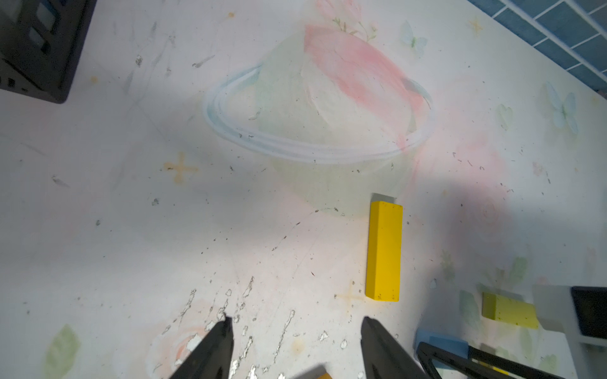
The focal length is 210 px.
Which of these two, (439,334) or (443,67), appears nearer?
(439,334)

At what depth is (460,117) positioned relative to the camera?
291mm

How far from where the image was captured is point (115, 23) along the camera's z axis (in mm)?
163

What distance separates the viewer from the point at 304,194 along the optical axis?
0.660 ft

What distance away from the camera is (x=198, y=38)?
0.601 feet

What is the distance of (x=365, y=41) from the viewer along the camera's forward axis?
247mm

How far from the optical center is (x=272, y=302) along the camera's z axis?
182 mm

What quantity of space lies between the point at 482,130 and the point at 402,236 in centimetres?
21.1

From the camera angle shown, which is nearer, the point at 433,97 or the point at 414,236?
the point at 414,236

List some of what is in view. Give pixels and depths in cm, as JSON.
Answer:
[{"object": "long yellow block", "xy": [384, 251], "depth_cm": 20.8}]

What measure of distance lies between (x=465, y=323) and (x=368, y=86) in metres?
0.285

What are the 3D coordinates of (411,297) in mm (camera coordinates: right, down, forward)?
(122, 97, 229)

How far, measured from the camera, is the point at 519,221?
1.026ft

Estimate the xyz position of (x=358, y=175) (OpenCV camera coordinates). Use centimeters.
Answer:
(6.4, -2.5, 22.4)

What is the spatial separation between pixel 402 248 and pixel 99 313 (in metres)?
0.266

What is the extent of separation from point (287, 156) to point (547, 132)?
476mm

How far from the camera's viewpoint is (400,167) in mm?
245

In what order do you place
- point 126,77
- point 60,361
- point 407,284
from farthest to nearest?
1. point 407,284
2. point 126,77
3. point 60,361
